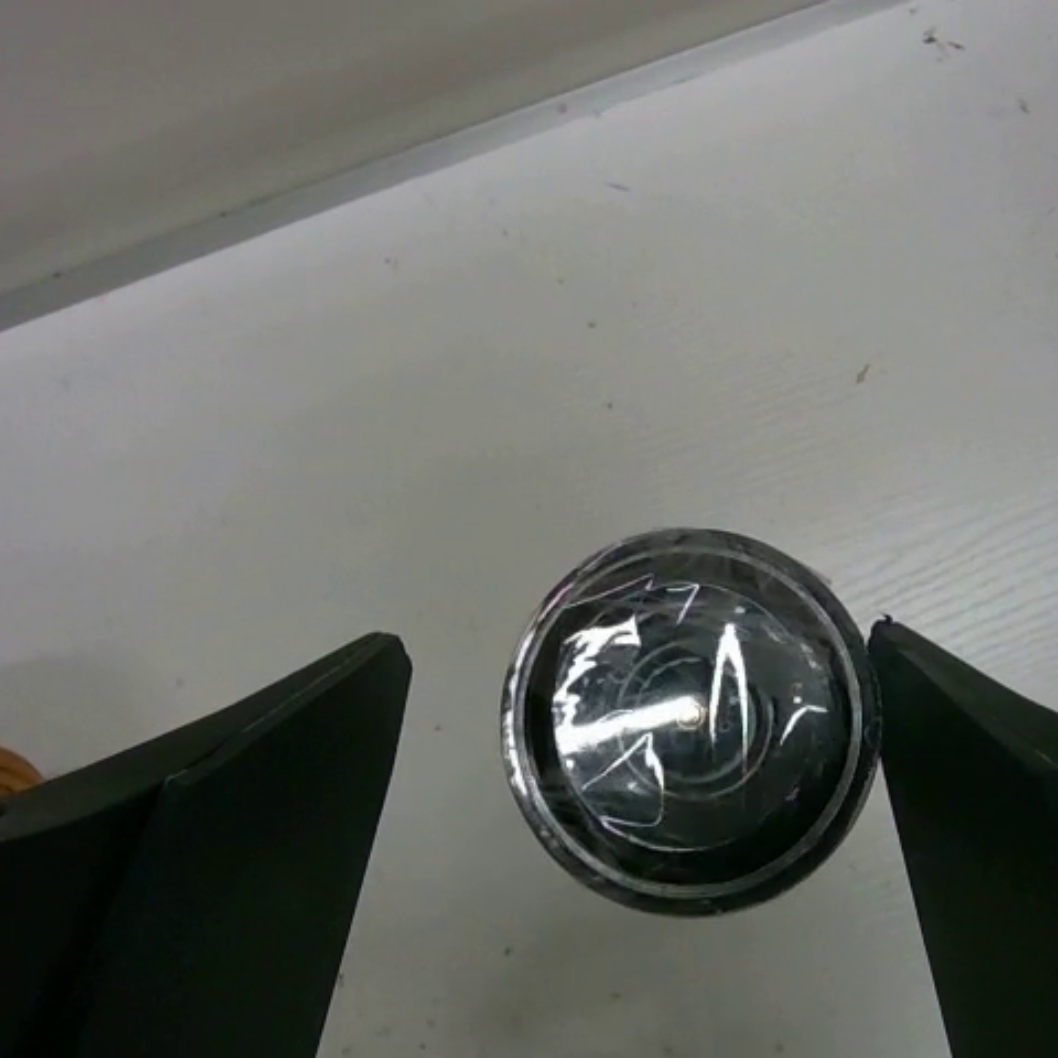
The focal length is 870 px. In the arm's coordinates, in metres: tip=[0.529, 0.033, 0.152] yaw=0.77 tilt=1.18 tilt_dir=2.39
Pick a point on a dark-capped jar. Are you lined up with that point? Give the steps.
Dark-capped jar: at (686, 662)
Spot straight below the gripper: (633, 649)
Offset right in the picture ≈ 0.009 m
Offset up in the picture ≈ -0.003 m
Picture right, in the arm's axes = (cos(yaw), sin(yaw)) = (cos(0.77), sin(0.77)) = (0.718, 0.696)
Picture up, in the arm's axes = (-sin(yaw), cos(yaw)) = (-0.696, 0.718)
Move = offset right * picture right + offset up * picture up = 0.009 * (0.718, 0.696) + (-0.003) * (-0.696, 0.718) = (0.009, 0.004) m
New position = tip + move = (0.529, 0.033) + (0.009, 0.004) = (0.538, 0.037) m
Length of the move = sqrt(0.009^2 + 0.004^2) = 0.010 m
Lined up (within 0.02 m)? 0.010 < 0.02, so yes
